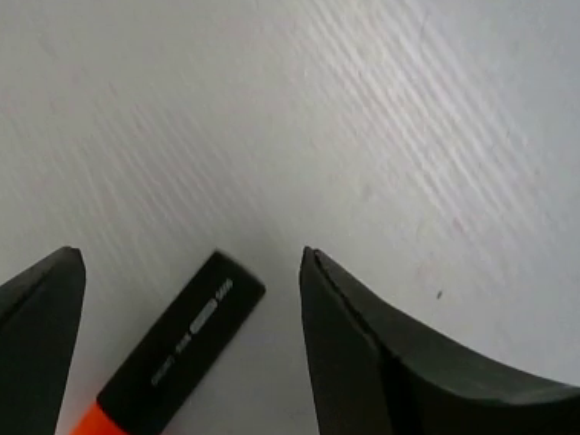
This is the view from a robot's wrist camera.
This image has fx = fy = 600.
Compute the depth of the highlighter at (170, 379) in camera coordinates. Approximately 21.6cm.
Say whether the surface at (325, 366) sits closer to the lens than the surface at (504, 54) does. Yes.
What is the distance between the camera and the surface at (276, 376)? 22.7cm from the camera.
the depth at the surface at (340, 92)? It's about 22.2cm away.
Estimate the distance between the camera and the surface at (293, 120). 22.3cm.
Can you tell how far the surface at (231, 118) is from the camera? The surface at (231, 118) sits about 22.5cm away.
